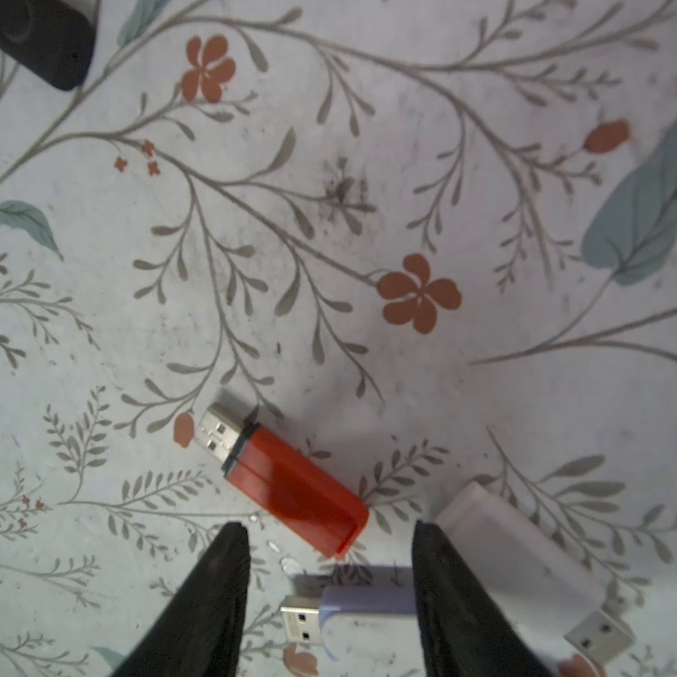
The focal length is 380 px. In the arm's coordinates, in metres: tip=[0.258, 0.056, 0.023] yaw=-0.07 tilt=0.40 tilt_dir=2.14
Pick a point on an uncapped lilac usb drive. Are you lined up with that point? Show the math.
Uncapped lilac usb drive: at (359, 601)
Going straight down, the gripper lands at: (338, 529)
Gap right in the image ≈ 0.006 m
Gap up in the image ≈ -0.022 m
Image right, in the arm's axes = (cos(yaw), sin(yaw)) = (cos(-0.07), sin(-0.07)) = (0.998, -0.070)
Image up, in the arm's axes = (-sin(yaw), cos(yaw)) = (0.070, 0.998)
Move = gap right * image right + gap up * image up = 0.006 * (0.998, -0.070) + (-0.022) * (0.070, 0.998) = (0.004, -0.022) m
Target = tip + move = (0.258, 0.056) + (0.004, -0.022) = (0.262, 0.034) m
Length of the move = sqrt(0.004^2 + (-0.022)^2) = 0.022 m
Lined up (within 0.02 m)? 0.022 >= 0.02, so no
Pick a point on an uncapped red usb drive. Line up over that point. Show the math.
Uncapped red usb drive: at (290, 487)
Going straight down, the gripper lands at: (338, 529)
Gap right in the image ≈ -0.013 m
Gap up in the image ≈ 0.009 m
Image right, in the arm's axes = (cos(yaw), sin(yaw)) = (cos(-0.07), sin(-0.07)) = (0.998, -0.070)
Image up, in the arm's axes = (-sin(yaw), cos(yaw)) = (0.070, 0.998)
Move = gap right * image right + gap up * image up = -0.013 * (0.998, -0.070) + 0.009 * (0.070, 0.998) = (-0.012, 0.010) m
Target = tip + move = (0.258, 0.056) + (-0.012, 0.010) = (0.246, 0.066) m
Length of the move = sqrt((-0.012)^2 + 0.010^2) = 0.016 m
Lined up before moving (within 0.02 m)? 0.016 < 0.02, so yes
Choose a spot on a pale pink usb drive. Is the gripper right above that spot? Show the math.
Pale pink usb drive: at (525, 557)
Going straight down, the gripper lands at: (338, 529)
Gap right in the image ≈ 0.046 m
Gap up in the image ≈ 0.001 m
Image right, in the arm's axes = (cos(yaw), sin(yaw)) = (cos(-0.07), sin(-0.07)) = (0.998, -0.070)
Image up, in the arm's axes = (-sin(yaw), cos(yaw)) = (0.070, 0.998)
Move = gap right * image right + gap up * image up = 0.046 * (0.998, -0.070) + 0.001 * (0.070, 0.998) = (0.046, -0.002) m
Target = tip + move = (0.258, 0.056) + (0.046, -0.002) = (0.304, 0.054) m
Length of the move = sqrt(0.046^2 + (-0.002)^2) = 0.046 m
Lined up (within 0.02 m)? 0.046 >= 0.02, so no
